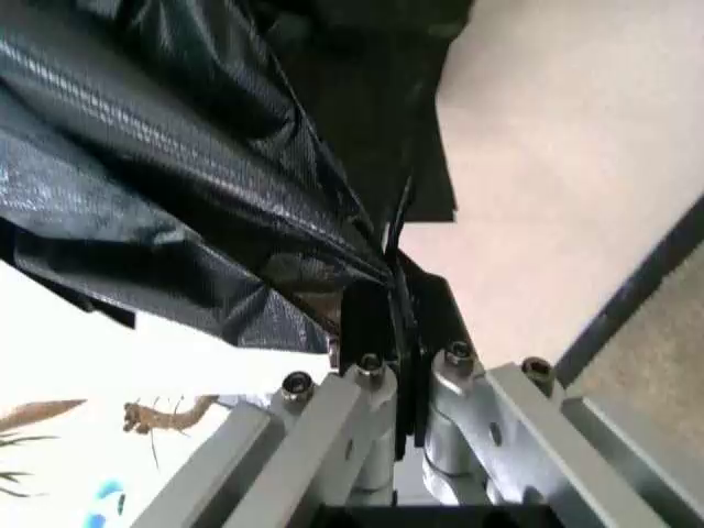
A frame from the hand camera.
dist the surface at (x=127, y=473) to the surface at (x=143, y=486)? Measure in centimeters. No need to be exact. 6
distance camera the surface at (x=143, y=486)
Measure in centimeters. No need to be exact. 111
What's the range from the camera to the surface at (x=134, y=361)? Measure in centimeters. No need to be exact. 56
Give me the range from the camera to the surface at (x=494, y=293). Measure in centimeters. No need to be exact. 52
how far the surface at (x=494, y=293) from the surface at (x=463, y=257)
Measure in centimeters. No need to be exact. 9
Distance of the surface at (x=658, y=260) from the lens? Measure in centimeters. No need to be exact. 48
